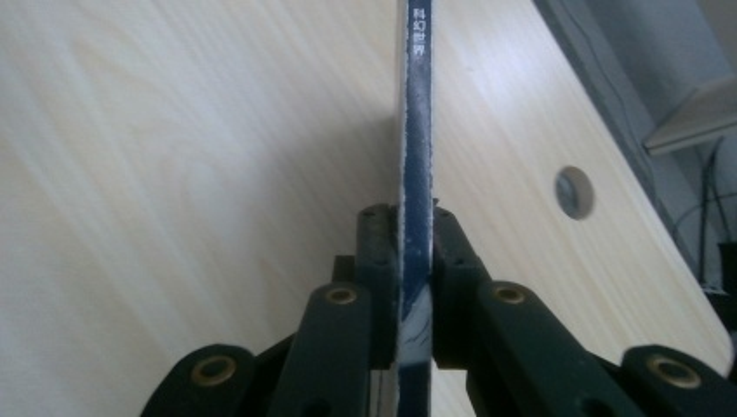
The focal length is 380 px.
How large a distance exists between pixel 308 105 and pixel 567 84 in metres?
0.25

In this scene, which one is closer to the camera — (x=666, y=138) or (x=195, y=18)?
(x=195, y=18)

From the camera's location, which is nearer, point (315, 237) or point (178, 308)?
point (178, 308)

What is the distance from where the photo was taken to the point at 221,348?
62mm

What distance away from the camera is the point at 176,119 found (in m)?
0.22

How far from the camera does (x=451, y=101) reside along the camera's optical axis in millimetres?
296

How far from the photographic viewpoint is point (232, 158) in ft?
0.73

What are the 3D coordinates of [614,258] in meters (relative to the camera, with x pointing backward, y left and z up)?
(-0.348, -0.230, -0.045)

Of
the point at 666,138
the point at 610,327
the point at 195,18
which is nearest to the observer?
the point at 195,18

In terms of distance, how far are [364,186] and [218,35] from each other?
0.13 metres

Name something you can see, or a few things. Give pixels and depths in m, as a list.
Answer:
- thin dark-blue magazine (414,131): 0.087 m

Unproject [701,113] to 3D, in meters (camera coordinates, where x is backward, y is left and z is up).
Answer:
(-1.285, -1.147, 0.329)

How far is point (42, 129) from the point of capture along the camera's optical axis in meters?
0.19

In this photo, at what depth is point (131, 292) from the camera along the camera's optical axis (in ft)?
0.63

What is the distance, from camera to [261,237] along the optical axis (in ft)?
0.72

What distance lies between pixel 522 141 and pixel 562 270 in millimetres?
115

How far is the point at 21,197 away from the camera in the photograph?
0.18 meters

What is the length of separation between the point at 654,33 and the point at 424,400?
1.94 m
